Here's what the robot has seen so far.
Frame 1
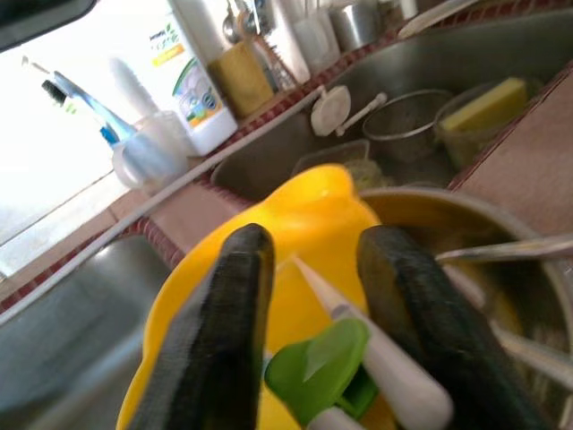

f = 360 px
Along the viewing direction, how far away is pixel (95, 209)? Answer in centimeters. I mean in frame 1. 49.9 centimetres
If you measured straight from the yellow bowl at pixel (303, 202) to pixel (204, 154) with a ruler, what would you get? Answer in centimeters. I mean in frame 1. 31.8 centimetres
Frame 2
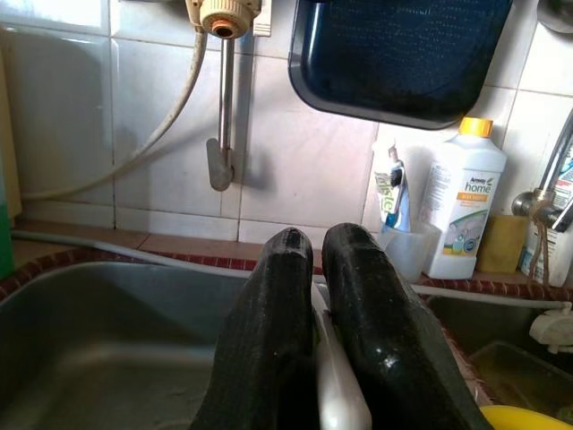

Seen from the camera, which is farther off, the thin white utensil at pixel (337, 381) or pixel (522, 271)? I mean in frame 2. Pixel (522, 271)
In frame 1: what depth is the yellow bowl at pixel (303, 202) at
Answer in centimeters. 19.7 centimetres
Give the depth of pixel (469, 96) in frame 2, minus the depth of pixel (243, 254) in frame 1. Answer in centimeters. 40.7 centimetres
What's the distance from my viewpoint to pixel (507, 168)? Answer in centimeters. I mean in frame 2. 56.4 centimetres
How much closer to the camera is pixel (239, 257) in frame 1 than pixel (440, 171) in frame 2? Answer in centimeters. 43.9 centimetres
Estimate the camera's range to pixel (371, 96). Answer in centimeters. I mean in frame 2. 48.6 centimetres
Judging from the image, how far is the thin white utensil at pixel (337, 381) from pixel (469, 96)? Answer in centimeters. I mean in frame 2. 52.5 centimetres
